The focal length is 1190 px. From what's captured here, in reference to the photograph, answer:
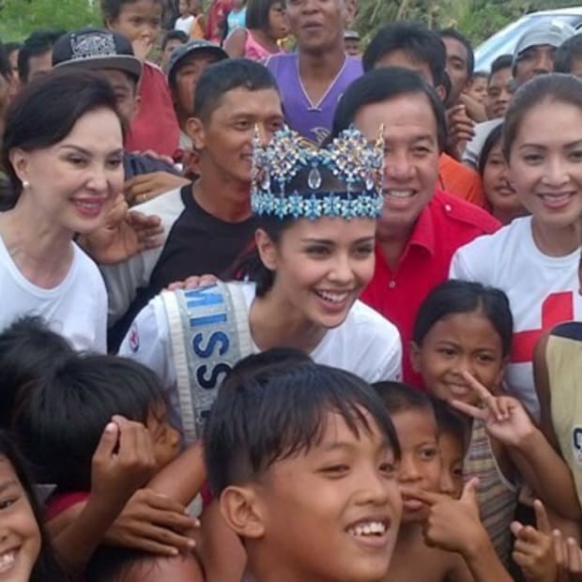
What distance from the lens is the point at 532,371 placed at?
3.34 m

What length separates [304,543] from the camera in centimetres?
237

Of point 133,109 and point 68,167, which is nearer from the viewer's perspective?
point 68,167

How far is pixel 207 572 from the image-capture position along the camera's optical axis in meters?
2.80

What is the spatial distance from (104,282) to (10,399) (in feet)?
2.67

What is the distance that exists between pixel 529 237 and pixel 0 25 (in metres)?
8.59

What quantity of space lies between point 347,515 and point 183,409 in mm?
960

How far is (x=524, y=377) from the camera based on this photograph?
3.43m

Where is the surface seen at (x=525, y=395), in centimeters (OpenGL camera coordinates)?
(67, -30, -344)

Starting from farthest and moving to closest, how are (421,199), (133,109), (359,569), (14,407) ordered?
(133,109) → (421,199) → (14,407) → (359,569)

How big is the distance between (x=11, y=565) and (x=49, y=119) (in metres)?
1.34

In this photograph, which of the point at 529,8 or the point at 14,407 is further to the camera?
the point at 529,8

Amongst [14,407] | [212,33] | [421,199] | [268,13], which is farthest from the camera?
[212,33]

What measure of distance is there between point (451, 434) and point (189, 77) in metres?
3.06

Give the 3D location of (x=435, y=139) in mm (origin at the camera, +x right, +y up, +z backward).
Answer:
(445, 468, -3686)

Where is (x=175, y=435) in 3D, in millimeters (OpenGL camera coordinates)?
(-293, -364, -3020)

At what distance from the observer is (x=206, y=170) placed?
13.2 feet

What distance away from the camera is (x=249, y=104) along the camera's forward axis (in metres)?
4.05

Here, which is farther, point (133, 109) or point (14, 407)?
point (133, 109)

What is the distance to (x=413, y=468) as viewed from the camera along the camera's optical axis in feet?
10.1

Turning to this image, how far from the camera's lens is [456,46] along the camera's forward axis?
676 centimetres

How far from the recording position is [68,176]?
3244 millimetres

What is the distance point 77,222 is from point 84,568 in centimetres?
101
